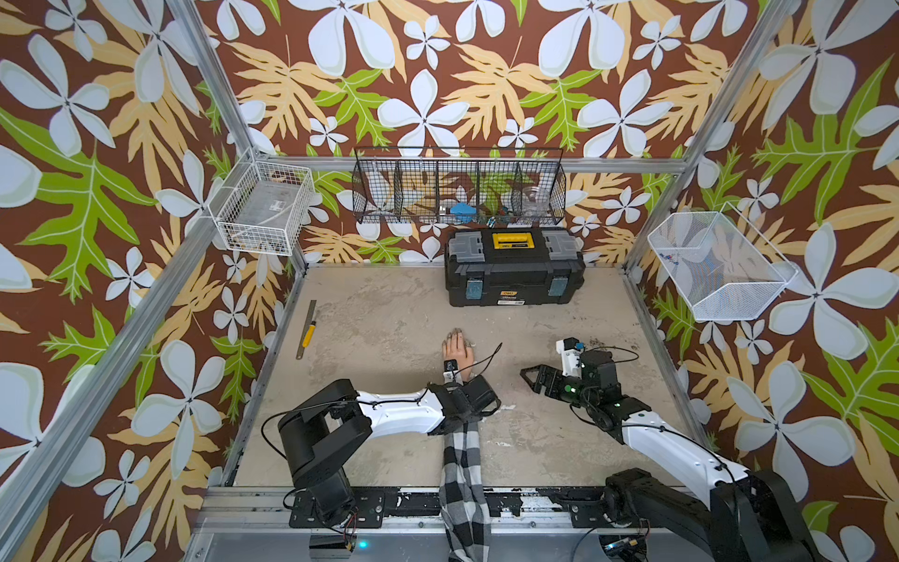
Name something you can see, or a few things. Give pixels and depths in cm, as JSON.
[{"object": "white mesh basket", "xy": [725, 268], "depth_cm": 83.1}, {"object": "black toolbox yellow handle", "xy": [519, 265], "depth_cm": 99.0}, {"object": "white wire basket", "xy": [261, 207], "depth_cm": 86.8}, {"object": "black wire basket", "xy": [490, 186], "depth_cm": 99.5}, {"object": "blue object in basket", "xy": [461, 210], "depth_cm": 96.2}]
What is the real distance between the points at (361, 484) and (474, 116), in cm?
93.0
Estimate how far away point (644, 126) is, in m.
0.892
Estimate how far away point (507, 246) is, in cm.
103.4
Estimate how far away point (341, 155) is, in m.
0.949
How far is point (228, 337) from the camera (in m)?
0.854
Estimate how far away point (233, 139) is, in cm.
87.8
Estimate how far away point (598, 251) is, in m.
1.231
